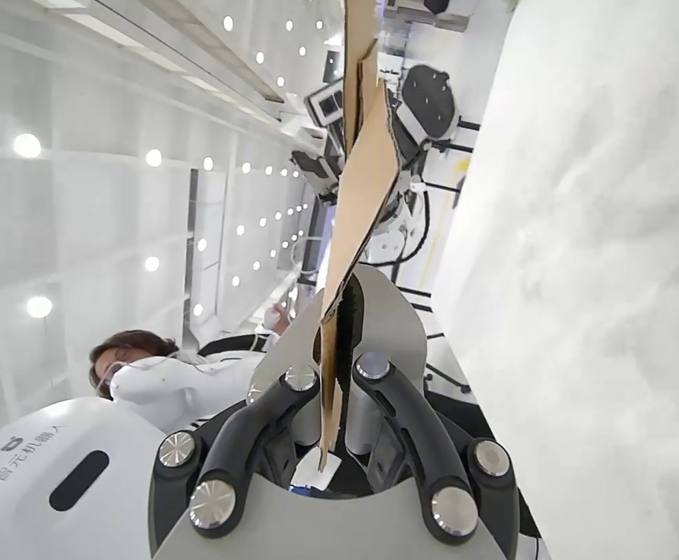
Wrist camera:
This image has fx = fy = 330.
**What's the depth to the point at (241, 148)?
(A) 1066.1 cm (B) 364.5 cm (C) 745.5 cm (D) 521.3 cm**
D

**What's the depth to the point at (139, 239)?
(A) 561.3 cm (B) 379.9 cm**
B

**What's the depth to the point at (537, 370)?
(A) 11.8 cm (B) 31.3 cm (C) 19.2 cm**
B

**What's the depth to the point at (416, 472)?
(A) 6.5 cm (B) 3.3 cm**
A

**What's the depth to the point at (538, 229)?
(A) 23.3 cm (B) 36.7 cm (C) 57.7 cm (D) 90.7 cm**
B

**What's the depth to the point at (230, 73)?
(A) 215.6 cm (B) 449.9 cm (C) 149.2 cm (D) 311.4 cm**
B

